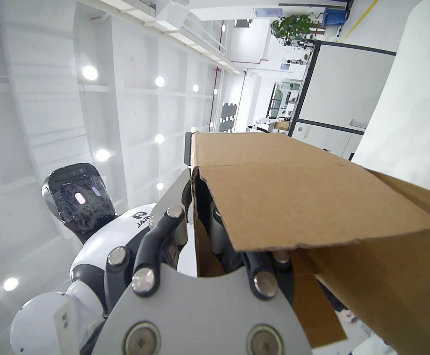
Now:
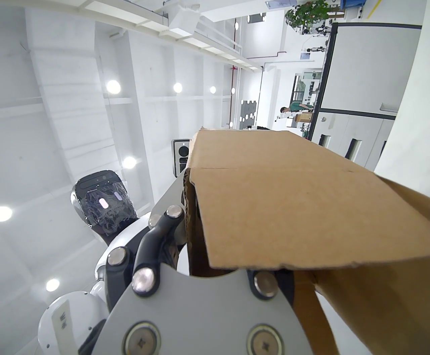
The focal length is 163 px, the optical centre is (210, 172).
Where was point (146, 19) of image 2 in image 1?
[132, 7]
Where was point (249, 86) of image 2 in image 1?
[231, 89]
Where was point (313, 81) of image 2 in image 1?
[290, 91]
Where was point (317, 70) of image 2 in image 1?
[294, 81]
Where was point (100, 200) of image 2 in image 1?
[77, 195]
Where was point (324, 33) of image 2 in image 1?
[304, 47]
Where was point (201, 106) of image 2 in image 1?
[182, 103]
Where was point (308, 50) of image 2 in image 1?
[288, 61]
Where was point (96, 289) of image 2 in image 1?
[72, 290]
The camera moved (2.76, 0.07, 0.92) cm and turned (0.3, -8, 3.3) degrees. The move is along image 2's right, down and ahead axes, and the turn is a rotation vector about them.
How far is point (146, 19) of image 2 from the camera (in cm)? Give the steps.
In image 1: (132, 7)
Lens distortion: too large to triangulate
Depth ~ 335.0 cm
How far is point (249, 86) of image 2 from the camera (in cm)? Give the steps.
In image 1: (231, 89)
Lens distortion: small
With the camera's turn undone = (231, 89) rotated by (-0.3, 8, -3.3) degrees = (250, 86)
Disparity in x = 250 - 249 = 1 px, too small to triangulate
Depth ~ 669.8 cm
